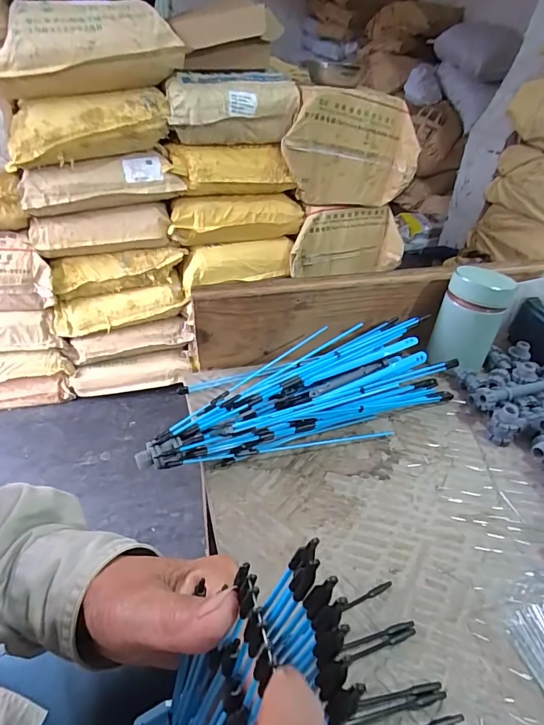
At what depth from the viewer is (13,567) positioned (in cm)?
23.7

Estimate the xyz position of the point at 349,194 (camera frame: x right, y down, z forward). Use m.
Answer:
(0.249, -0.542, 1.362)

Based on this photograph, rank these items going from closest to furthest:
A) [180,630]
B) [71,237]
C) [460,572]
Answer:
[180,630]
[460,572]
[71,237]

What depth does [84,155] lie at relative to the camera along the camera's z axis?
3.622 ft

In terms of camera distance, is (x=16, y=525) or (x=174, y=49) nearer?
(x=16, y=525)

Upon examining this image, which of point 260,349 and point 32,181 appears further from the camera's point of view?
point 32,181

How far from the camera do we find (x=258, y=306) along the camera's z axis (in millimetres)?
445

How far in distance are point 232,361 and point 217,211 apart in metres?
0.952

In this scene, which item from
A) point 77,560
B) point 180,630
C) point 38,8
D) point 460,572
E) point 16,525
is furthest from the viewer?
point 38,8

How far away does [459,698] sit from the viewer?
0.835 feet

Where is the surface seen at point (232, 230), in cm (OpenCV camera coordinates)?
(-12.7, -42.5, 135.5)

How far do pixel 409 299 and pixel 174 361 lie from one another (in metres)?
1.144

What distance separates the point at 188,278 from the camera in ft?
4.669

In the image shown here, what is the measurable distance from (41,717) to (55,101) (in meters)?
1.188

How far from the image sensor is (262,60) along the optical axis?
121.0 cm

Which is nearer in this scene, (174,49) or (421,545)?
(421,545)

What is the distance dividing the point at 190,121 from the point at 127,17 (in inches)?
10.53

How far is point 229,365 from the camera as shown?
0.488 metres

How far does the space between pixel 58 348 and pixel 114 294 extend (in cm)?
25.0

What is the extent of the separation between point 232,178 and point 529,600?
1.217 meters

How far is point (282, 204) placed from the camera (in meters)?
1.353

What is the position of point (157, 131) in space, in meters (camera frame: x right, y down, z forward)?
(-0.306, -0.620, 1.126)

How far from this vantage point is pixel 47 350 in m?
1.351
